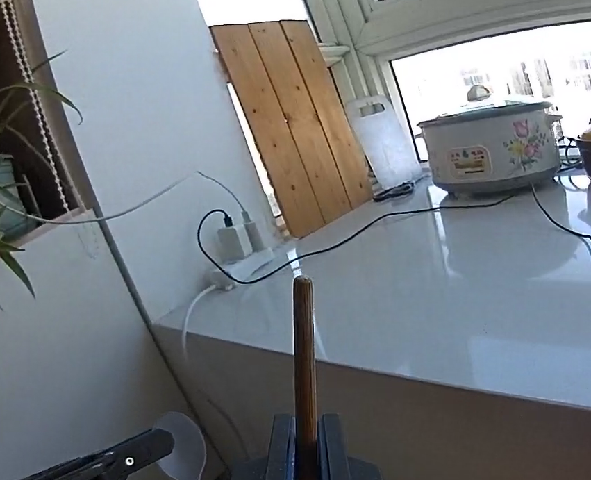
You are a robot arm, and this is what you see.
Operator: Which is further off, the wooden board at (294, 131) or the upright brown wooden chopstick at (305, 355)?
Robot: It would be the wooden board.
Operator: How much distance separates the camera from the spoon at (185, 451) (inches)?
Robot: I'd estimate 9.9 inches.
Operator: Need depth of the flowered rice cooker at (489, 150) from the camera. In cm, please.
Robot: I'd estimate 63.2 centimetres.
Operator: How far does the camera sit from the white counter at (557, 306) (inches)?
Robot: Roughly 12.2 inches from the viewpoint.
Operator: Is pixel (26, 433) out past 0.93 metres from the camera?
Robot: Nope.
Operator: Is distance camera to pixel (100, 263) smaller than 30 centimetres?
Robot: Nope.
